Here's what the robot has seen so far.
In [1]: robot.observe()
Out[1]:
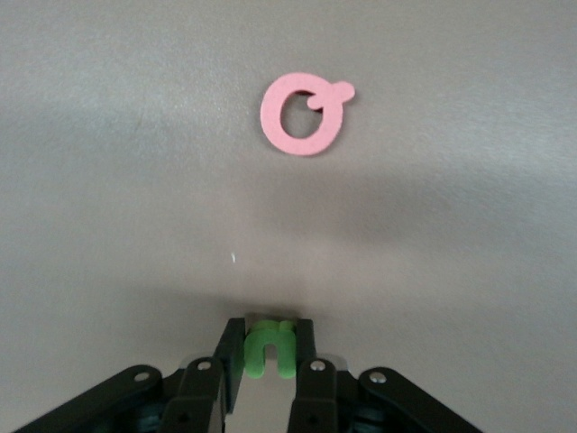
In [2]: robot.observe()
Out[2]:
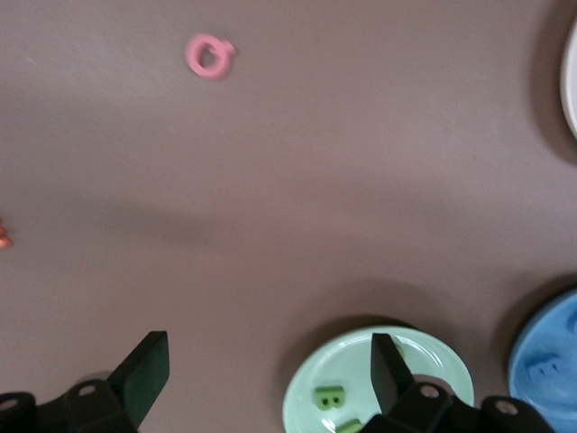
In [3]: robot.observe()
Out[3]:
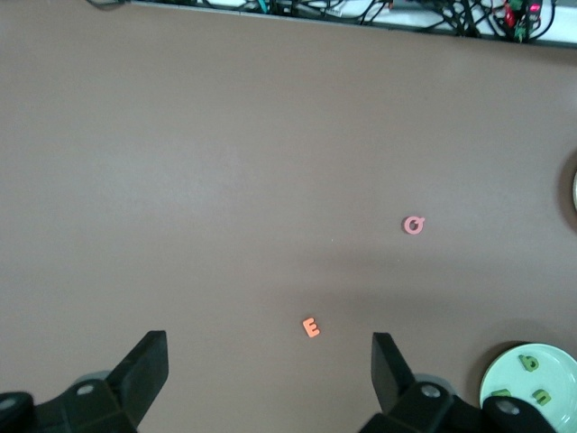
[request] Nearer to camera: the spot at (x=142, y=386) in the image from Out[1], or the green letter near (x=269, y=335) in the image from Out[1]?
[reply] the spot at (x=142, y=386) in the image from Out[1]
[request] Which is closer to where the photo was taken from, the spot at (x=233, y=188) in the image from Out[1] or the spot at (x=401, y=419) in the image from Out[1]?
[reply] the spot at (x=401, y=419) in the image from Out[1]
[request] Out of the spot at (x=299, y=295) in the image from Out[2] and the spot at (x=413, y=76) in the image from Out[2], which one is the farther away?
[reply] the spot at (x=299, y=295) in the image from Out[2]
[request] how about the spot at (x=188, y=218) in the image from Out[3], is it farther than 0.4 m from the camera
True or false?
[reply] true
